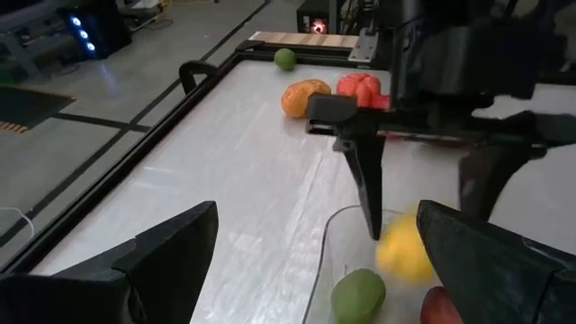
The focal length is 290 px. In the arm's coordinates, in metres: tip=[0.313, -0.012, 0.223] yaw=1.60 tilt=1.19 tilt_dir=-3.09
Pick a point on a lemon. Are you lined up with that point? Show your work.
Lemon: at (404, 250)
Going straight down, the gripper lands: below the picture
Offset right in the picture ≈ 0.061 m
Offset up in the picture ≈ 0.038 m
Picture right, in the arm's axes = (cos(yaw), sin(yaw)) = (cos(1.60), sin(1.60)) = (-0.029, 1.000)
Picture up, in the arm's axes = (-sin(yaw), cos(yaw)) = (-1.000, -0.029)
Move = offset right · picture right + offset up · picture up = 0.061 · (-0.029, 1.000) + 0.038 · (-1.000, -0.029) = (-0.040, 0.060) m
Goal = tip + move = (0.313, -0.012) + (-0.040, 0.060) = (0.273, 0.048) m
Length of the move = √((-0.040)² + 0.060²) = 0.072 m
Lined up (within 0.02 m)? 0.072 ≥ 0.02, so no
